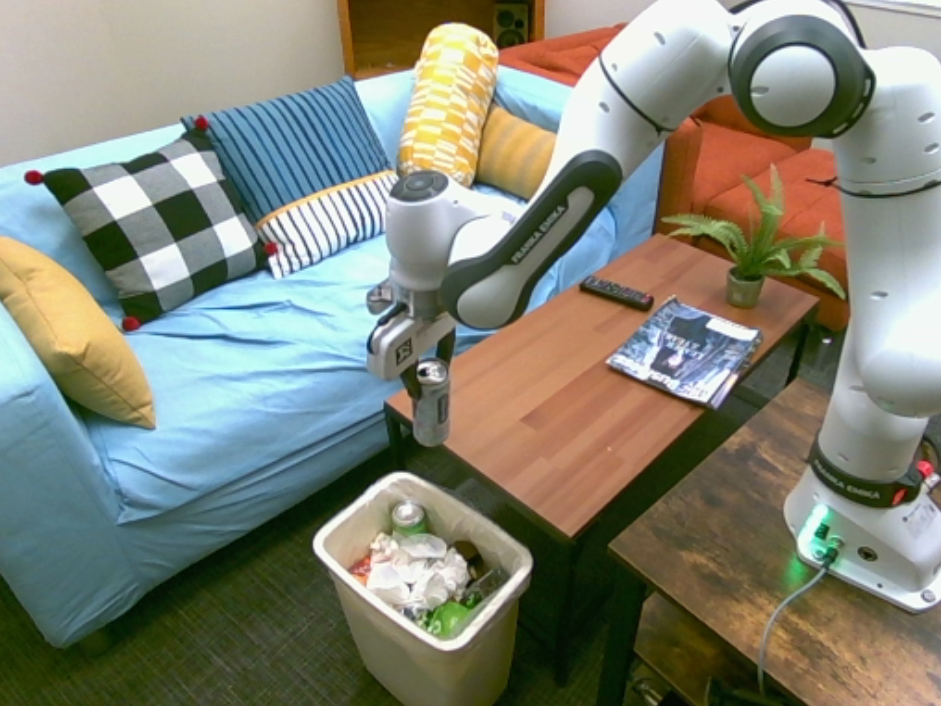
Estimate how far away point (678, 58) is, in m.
0.70
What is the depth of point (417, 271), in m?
0.89
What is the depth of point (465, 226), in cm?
87.1
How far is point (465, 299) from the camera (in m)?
0.81
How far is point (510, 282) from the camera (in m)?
0.80
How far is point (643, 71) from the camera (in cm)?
70.9
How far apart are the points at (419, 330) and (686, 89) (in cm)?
45.8
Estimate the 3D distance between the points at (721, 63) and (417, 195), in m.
0.35
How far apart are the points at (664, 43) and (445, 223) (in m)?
0.32
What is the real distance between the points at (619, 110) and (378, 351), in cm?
42.2
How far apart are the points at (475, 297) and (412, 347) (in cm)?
19.7
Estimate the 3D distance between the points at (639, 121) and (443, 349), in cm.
47.3
